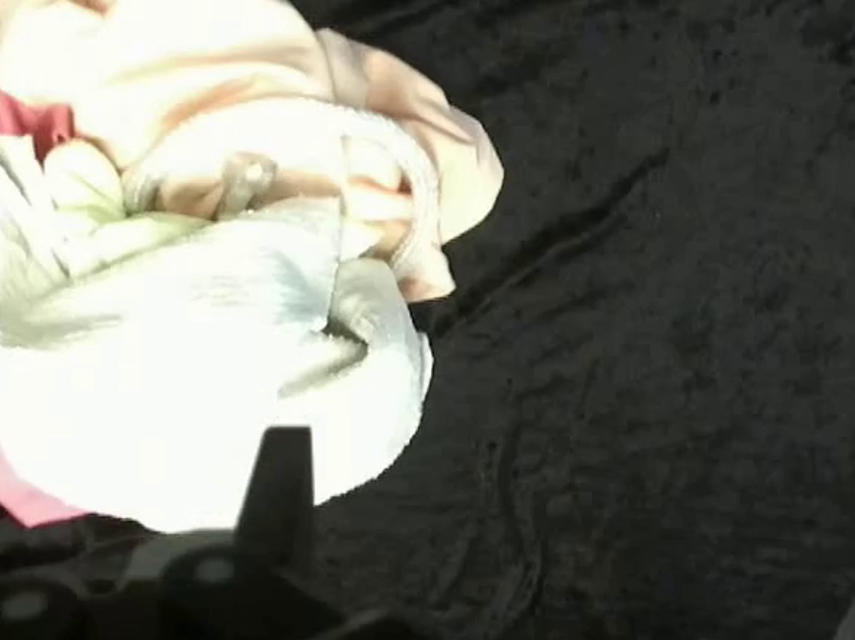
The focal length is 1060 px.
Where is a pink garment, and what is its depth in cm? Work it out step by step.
Pixel: (154, 47)
Endpoints: (176, 211), (298, 15)
Size in pixels = sqrt((298 - 176)^2 + (211 - 15)^2) = 231 px
Actual size: about 10.9 cm
Distance from the camera = focal length * actual size / size in pixels = 1060 * 10.9 / 231 = 50.0 cm
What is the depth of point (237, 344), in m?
0.487
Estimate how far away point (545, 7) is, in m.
0.537
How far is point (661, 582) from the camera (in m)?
0.792
